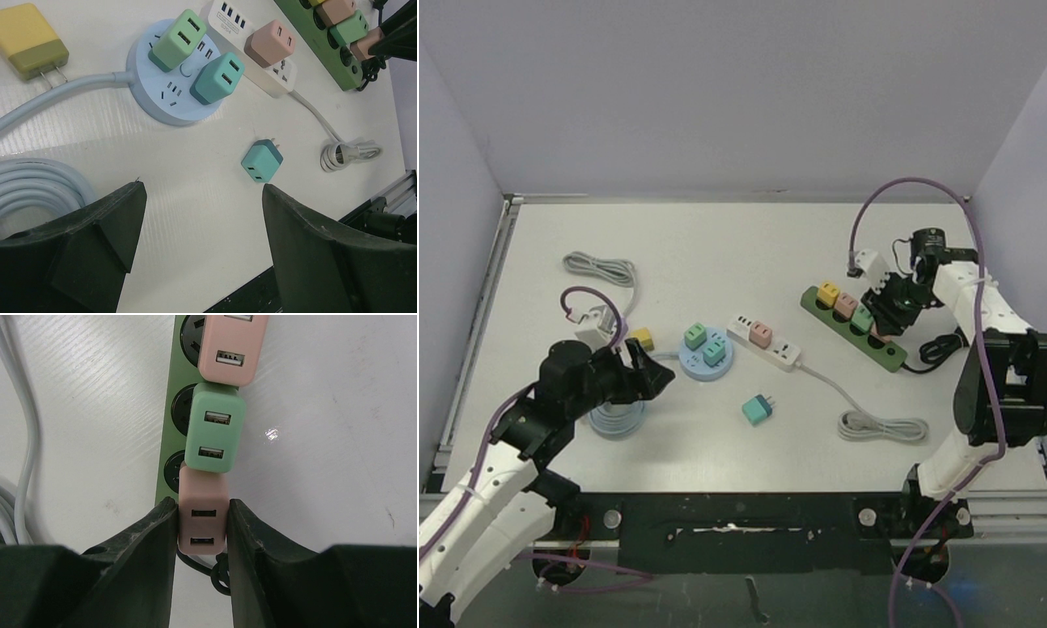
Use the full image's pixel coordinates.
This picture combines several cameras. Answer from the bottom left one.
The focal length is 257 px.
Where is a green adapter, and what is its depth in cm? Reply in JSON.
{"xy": [215, 432], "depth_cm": 12.1}
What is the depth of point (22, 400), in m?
0.182
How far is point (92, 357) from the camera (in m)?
0.176
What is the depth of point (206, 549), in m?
0.133
